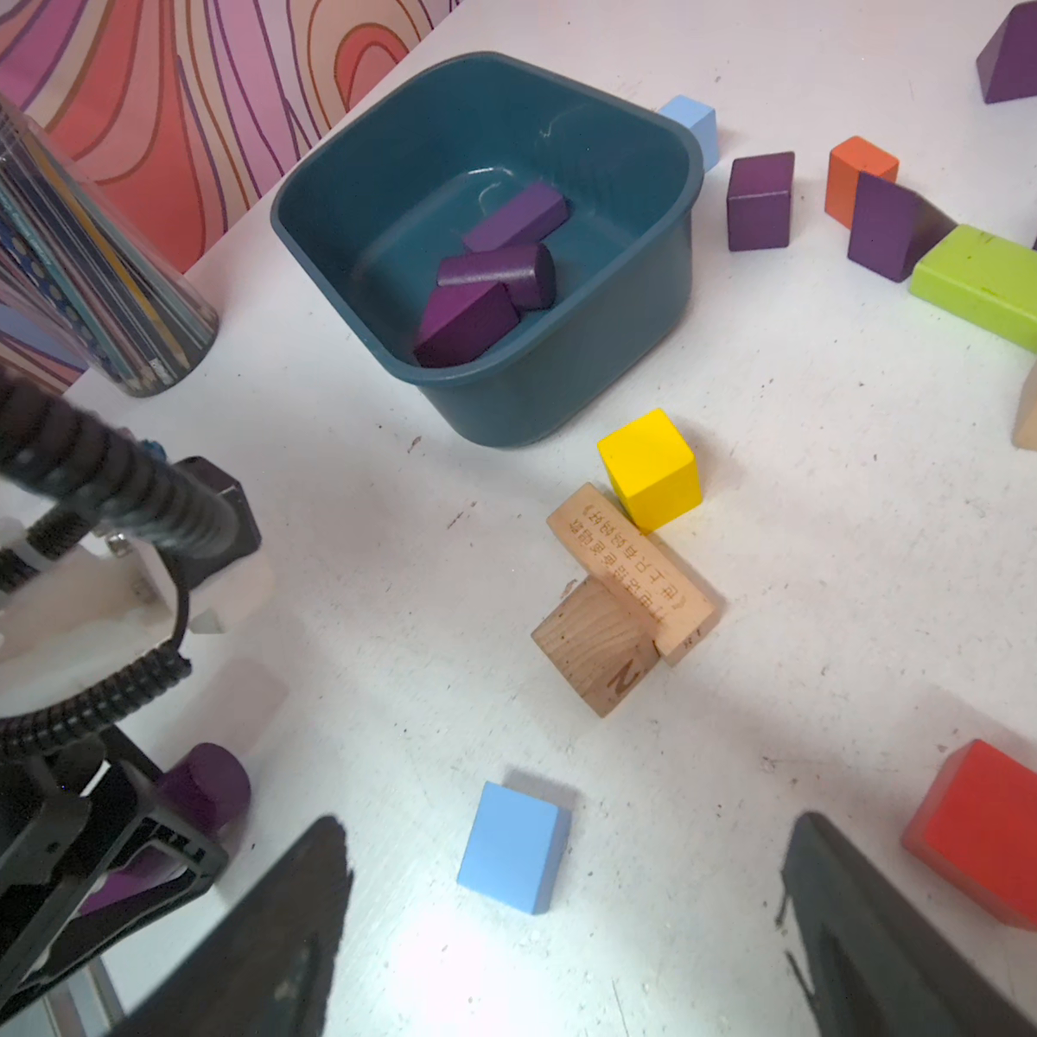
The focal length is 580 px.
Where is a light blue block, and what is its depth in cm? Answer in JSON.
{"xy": [514, 848], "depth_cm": 19.2}
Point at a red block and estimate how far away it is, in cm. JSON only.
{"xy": [1007, 835], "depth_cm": 14.5}
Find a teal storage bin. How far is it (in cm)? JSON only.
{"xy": [661, 225], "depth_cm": 23.2}
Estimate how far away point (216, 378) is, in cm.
39.9
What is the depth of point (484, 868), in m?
0.19
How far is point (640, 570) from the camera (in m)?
0.22
